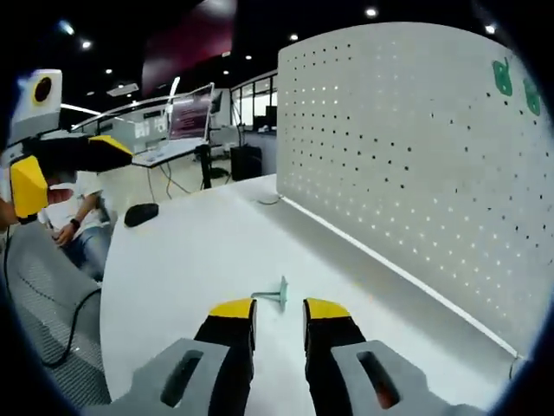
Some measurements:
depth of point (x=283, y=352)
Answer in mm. 145 millimetres.
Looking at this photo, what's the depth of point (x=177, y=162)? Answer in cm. 428.2 centimetres.
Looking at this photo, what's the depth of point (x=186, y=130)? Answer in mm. 657 millimetres.
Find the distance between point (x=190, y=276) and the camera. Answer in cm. 22.8 centimetres.
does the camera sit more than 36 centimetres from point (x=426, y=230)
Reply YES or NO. NO.
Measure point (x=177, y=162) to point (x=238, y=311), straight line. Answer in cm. 524.4 centimetres.
